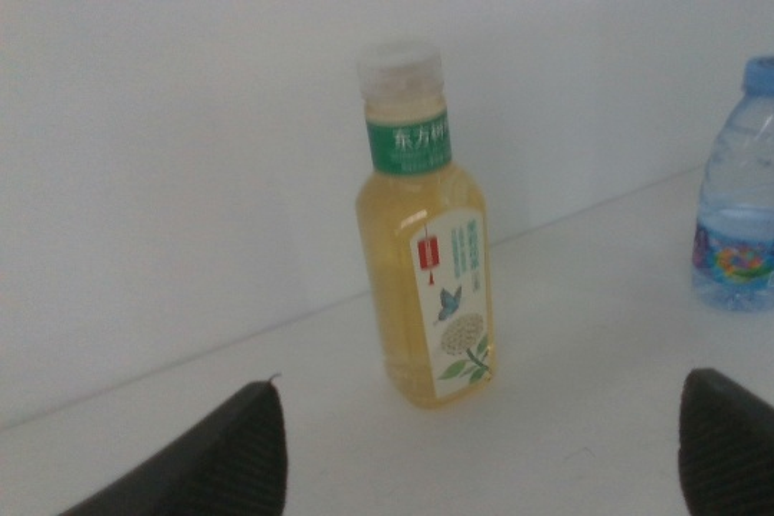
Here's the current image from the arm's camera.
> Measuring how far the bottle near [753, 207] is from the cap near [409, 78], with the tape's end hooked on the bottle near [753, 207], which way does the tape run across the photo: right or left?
Left.
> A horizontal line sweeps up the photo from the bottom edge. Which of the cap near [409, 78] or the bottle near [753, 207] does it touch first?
The bottle.
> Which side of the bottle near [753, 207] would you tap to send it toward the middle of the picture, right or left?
Right.
